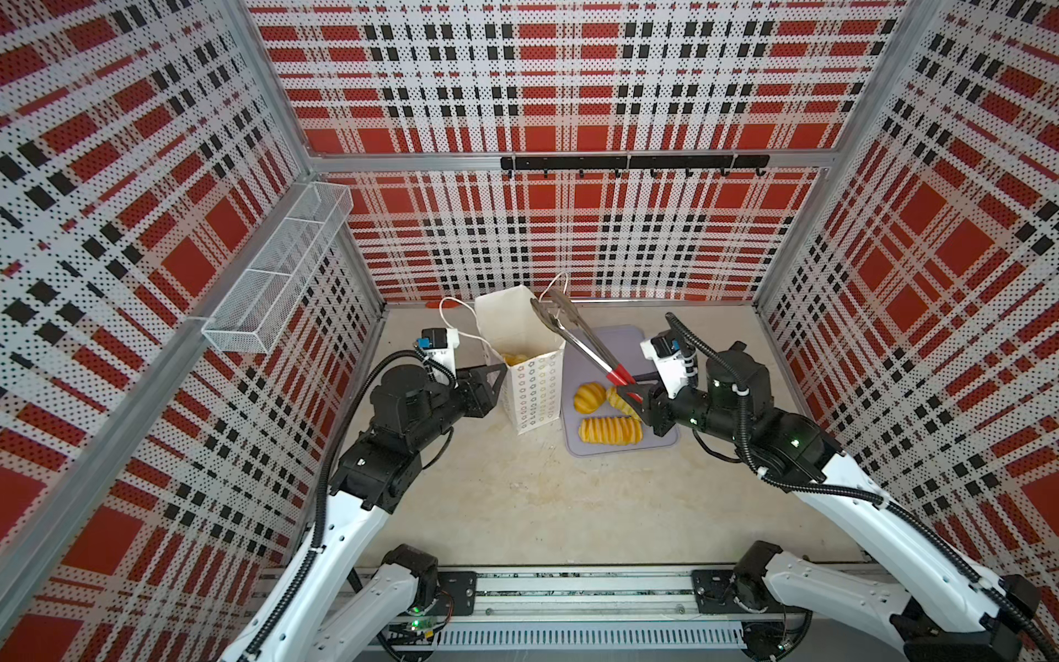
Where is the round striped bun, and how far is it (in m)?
(589, 396), 0.980 m
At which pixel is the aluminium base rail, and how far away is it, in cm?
(534, 608), 74.1 cm
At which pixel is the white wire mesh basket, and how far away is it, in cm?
(250, 318), 69.4 cm
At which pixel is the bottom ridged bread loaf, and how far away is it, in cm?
(596, 431), 91.9 cm
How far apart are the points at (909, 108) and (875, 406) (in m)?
0.577
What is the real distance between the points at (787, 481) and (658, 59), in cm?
76.9
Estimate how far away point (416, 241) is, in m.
1.109
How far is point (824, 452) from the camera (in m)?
0.465
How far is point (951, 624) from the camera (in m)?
0.400
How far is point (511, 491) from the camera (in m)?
0.877
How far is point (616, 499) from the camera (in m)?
0.864
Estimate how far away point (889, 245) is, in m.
0.802
